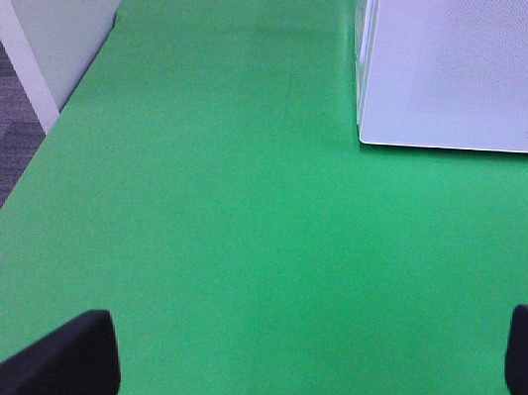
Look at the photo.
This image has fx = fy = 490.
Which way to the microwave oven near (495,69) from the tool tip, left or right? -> right
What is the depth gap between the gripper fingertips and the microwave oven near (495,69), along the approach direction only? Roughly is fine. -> 36 cm
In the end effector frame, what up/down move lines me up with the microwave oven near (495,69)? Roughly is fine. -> 4 cm up
